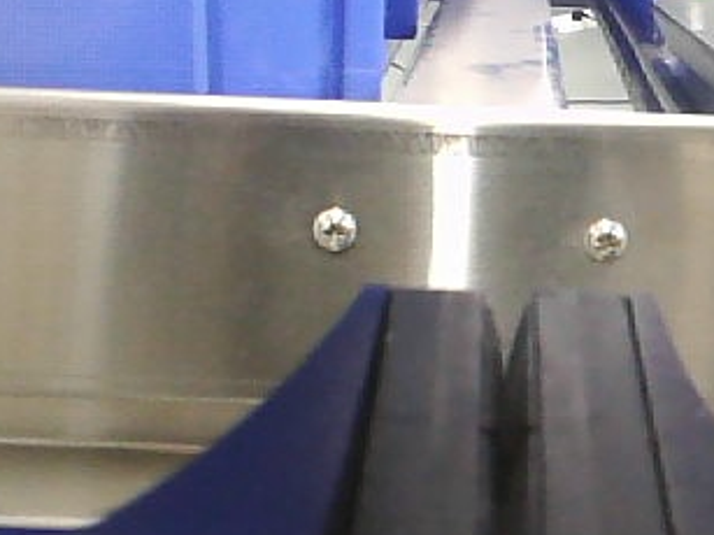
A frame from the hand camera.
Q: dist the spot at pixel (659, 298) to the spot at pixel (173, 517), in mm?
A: 175 millimetres
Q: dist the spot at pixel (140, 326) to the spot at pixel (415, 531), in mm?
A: 174 millimetres
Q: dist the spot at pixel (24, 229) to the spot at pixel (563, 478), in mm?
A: 184 millimetres
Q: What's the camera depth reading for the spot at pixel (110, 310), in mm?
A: 249 millimetres
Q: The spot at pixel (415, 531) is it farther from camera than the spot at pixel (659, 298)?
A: no
